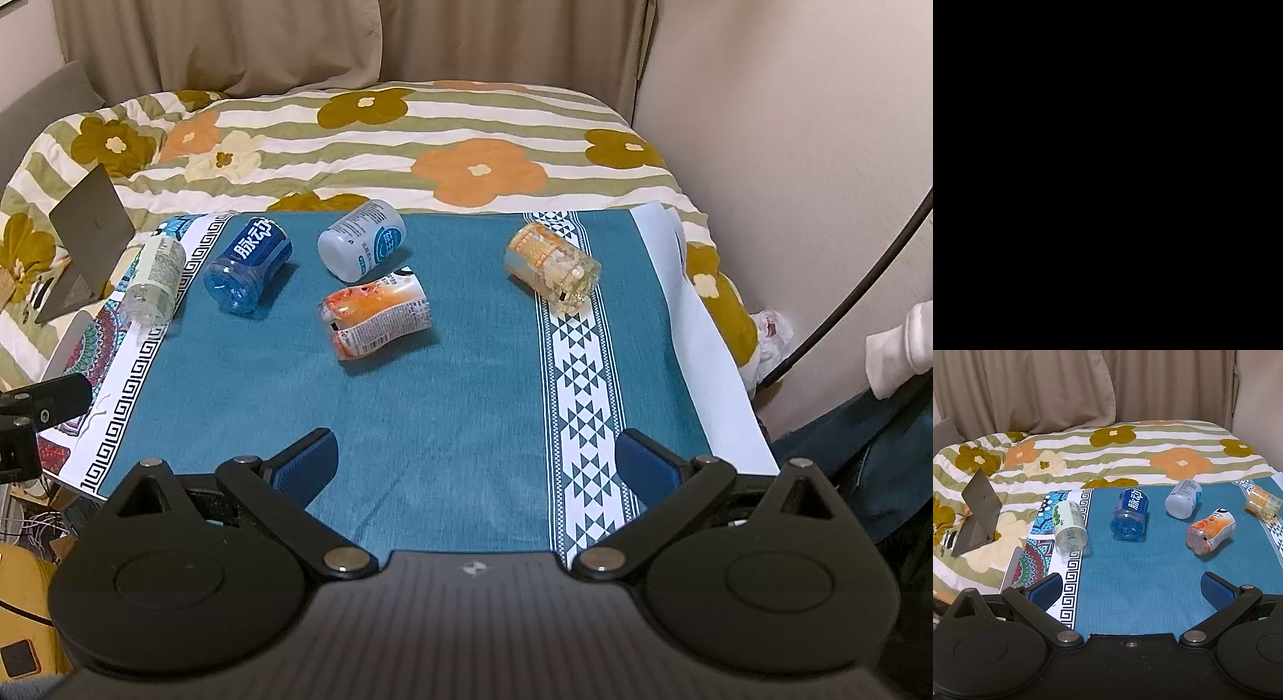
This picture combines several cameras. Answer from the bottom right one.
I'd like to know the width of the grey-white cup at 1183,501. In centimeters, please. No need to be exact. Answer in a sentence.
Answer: The breadth of the grey-white cup at 1183,501 is about 6 cm.
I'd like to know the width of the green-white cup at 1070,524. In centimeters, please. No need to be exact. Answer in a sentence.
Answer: The breadth of the green-white cup at 1070,524 is about 6 cm.
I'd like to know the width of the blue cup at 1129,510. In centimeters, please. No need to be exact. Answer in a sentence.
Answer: The breadth of the blue cup at 1129,510 is about 6 cm.
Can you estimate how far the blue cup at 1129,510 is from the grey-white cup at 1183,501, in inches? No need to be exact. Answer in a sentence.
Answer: Going straight from the grey-white cup at 1183,501 to the blue cup at 1129,510 covers 4 in.
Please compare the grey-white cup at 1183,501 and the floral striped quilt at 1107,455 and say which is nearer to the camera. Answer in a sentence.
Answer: Comparing the grey-white cup at 1183,501 with the floral striped quilt at 1107,455, the nearer to the camera is the grey-white cup.
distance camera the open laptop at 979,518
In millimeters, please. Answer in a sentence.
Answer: Along the camera's viewing axis, the open laptop at 979,518 is 610 mm out.
